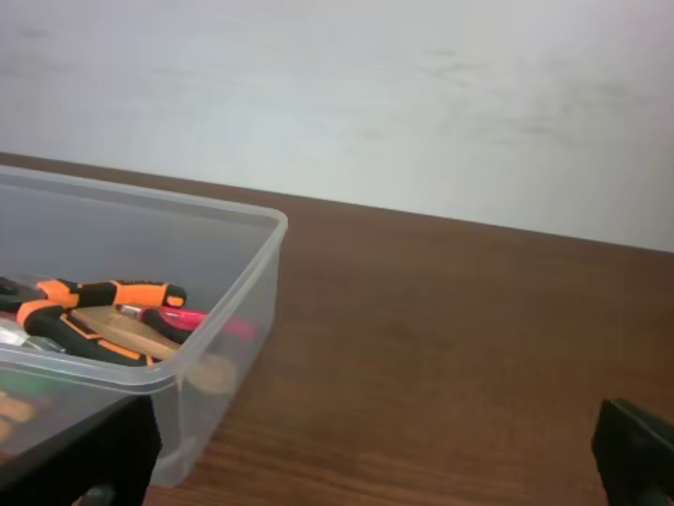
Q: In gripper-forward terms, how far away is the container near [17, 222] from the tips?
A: Approx. 291 mm.
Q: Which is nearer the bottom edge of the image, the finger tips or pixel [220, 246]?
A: The finger tips.
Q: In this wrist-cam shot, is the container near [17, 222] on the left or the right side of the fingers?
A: Left.
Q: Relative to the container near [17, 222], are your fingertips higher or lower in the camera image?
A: Lower.
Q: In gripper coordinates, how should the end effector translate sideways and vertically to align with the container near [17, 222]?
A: Left 308 mm / down 68 mm.
